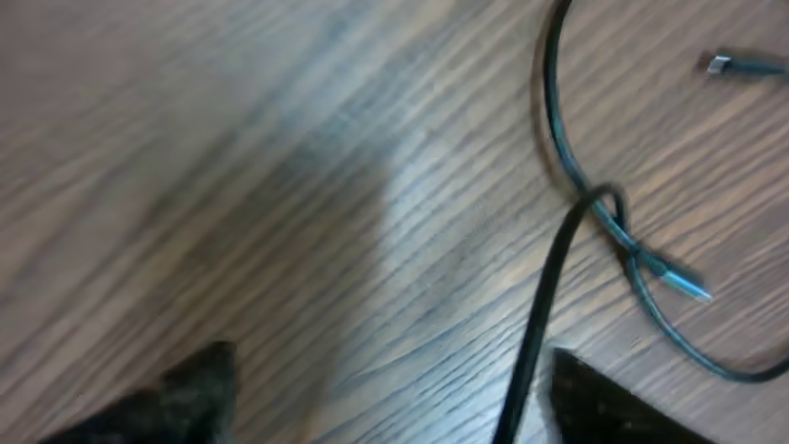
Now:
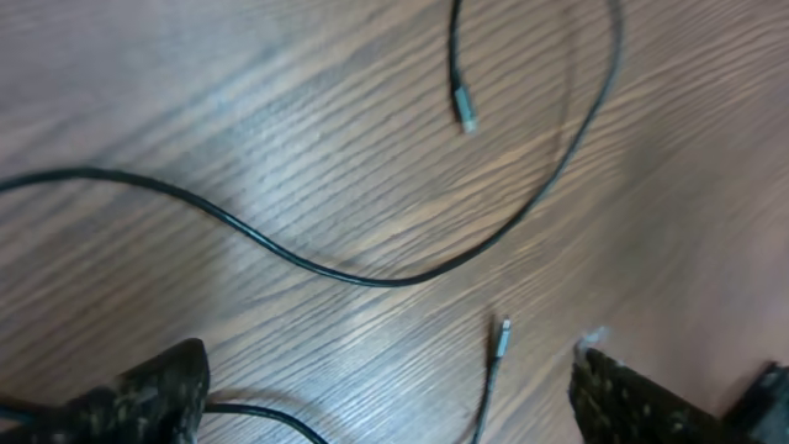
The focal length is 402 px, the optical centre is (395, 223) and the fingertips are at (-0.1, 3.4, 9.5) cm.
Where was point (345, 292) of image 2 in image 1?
[487, 351]
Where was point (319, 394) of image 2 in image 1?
out of view
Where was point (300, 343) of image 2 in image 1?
[432, 422]
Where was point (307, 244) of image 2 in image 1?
[426, 292]
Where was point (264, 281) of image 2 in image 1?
[376, 347]
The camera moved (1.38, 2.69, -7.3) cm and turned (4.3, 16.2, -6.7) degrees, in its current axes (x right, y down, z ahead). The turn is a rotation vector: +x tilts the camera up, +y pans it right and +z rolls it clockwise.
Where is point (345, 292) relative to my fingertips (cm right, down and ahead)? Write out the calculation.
Same point in image 1: (487, 351)
Lens distortion: small
With the camera's turn undone = (487, 351) rotated by (-4.3, -16.2, 6.7) degrees = (355, 386)
Parallax in y = 386 − 292 = 94 px
Pixels from centre = 386 − 223 = 163 px
Depth = (focal length × move down − pixels from centre × move ahead) / parallax = (402 × 2.69 − 163 × (-7.3)) / 94 = (1081.38 − (-1189.9)) / 94 = 2271.28 / 94 = 24.2 cm
Right of the camera = (x − centre x) × depth / focal length = (345 − 395) × 24.2 / 402 = -3.0 cm
Down from the camera = (y − centre y) × depth / focal length = (292 − 223) × 24.2 / 402 = 4.2 cm
Offset = (right, down, depth) − fingertips = (-3.0, 4.2, 24.2) − (-0.1, 3.4, 9.5) = (-2.9, 0.8, 14.7) cm
If I closed now, would that point be between the fingertips? no
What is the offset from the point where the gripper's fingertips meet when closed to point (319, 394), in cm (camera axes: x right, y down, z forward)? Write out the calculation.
Same point in image 1: out of view, so can't triangulate
Depth ≈ 24.2 cm
Right of the camera = (x − centre x) × depth / focal length = (319 − 395) × 24.2 / 402 = -4.6 cm
Down from the camera = (y − centre y) × depth / focal length = (394 − 223) × 24.2 / 402 = 10.3 cm
Offset = (right, down, depth) − fingertips = (-4.6, 10.3, 24.2) − (-0.1, 3.4, 9.5) = (-4.5, 6.9, 14.7) cm
If I closed now, would that point be between the fingertips? no
